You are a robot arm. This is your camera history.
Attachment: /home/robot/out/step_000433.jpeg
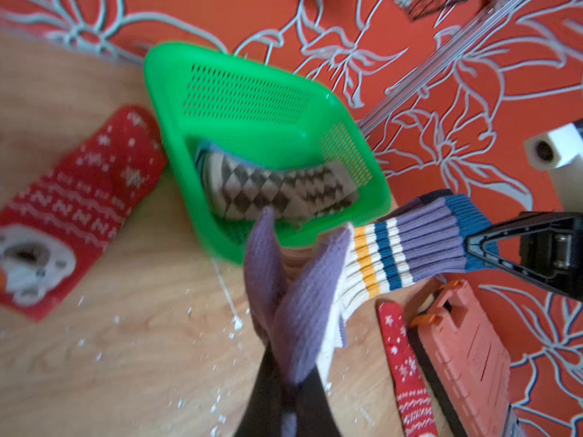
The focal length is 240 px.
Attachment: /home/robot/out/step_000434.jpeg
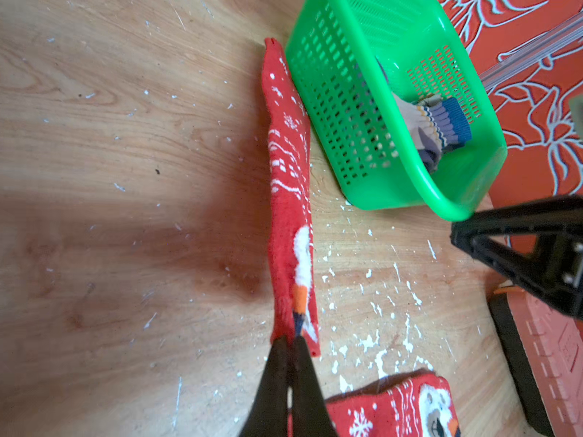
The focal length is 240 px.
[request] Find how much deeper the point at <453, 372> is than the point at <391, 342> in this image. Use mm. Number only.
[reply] 50
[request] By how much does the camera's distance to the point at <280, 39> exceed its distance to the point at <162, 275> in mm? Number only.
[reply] 127
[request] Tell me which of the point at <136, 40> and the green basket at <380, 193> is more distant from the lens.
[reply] green basket at <380, 193>
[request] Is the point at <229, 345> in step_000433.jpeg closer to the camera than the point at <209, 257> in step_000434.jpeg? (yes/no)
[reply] no
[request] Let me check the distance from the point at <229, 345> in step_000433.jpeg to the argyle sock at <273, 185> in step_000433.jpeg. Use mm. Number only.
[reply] 205
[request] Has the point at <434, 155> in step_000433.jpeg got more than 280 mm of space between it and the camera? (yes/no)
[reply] yes
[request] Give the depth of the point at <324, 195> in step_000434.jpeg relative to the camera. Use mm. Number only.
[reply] 250
